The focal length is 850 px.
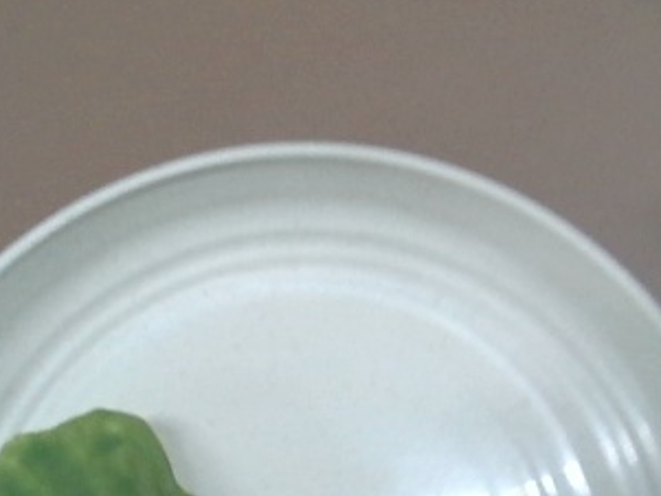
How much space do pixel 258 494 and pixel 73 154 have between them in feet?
0.352

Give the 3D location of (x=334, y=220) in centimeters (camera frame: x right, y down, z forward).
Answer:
(0.1, -0.6, 22.2)

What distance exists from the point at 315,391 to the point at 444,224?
0.054m

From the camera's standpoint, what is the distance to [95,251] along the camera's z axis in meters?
0.210

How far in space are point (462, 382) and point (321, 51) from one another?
0.356 feet

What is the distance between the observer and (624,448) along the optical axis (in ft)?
0.665

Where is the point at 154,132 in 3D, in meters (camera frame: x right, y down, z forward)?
(-0.048, -0.031, 0.245)

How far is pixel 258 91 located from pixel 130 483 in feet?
0.399

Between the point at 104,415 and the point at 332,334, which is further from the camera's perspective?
the point at 332,334

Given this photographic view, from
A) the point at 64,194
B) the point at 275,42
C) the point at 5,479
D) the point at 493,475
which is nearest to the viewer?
the point at 5,479

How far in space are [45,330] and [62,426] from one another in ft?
0.085

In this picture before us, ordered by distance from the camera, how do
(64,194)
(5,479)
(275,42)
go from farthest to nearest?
1. (275,42)
2. (64,194)
3. (5,479)

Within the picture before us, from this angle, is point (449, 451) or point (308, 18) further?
point (308, 18)

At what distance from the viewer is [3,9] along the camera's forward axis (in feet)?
0.853

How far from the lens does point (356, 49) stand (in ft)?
0.855

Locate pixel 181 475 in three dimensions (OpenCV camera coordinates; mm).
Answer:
(-35, 53, 197)

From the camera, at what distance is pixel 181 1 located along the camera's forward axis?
0.265m

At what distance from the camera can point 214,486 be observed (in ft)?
0.645

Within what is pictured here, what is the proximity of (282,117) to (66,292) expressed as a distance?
0.080 m

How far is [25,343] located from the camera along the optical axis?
201 millimetres

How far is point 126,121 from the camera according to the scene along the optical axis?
246 millimetres

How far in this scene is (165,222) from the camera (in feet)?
0.708

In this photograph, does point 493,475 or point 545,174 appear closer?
point 493,475
